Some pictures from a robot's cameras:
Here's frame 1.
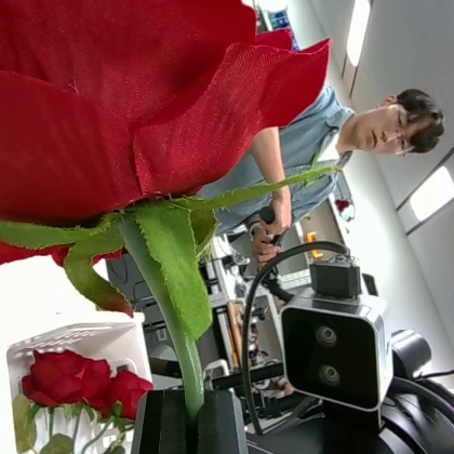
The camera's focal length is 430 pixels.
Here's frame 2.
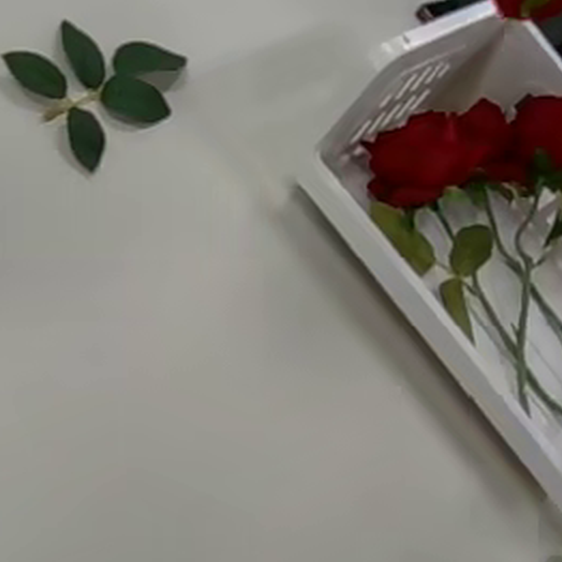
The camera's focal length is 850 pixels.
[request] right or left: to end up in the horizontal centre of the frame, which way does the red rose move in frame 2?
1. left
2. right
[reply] 1
